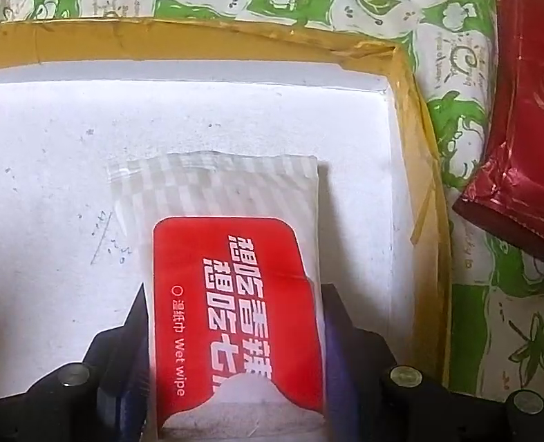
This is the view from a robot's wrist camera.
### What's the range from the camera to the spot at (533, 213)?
13.8 cm

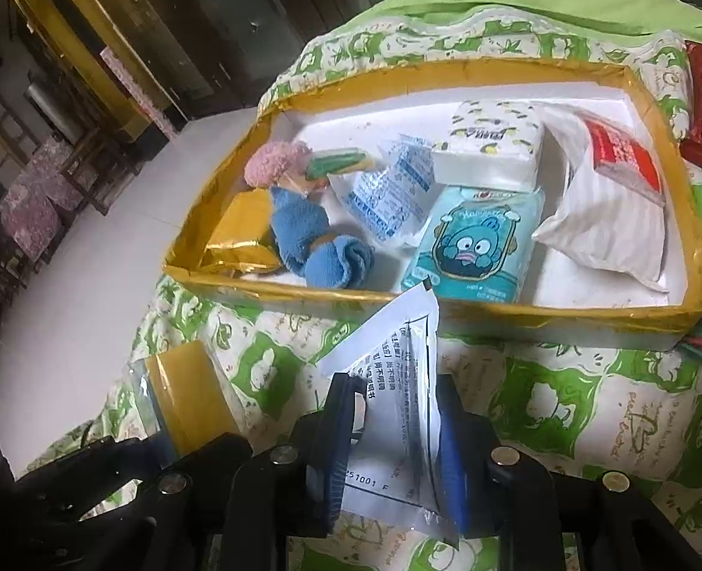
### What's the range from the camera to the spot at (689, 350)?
10.8 cm

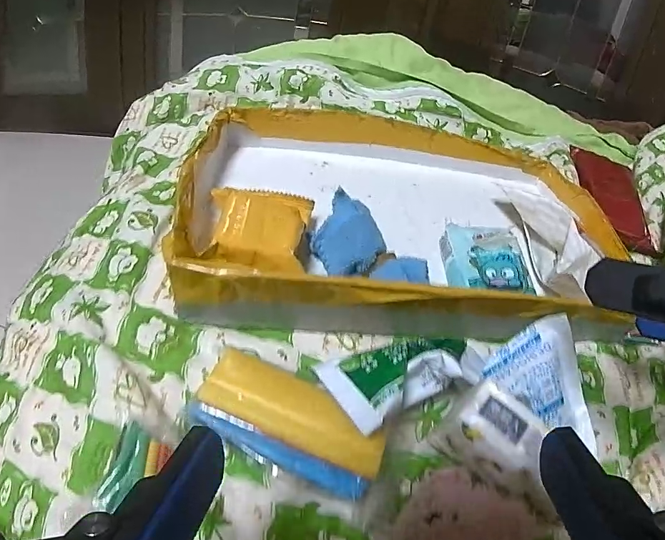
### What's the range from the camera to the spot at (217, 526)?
15.0 cm

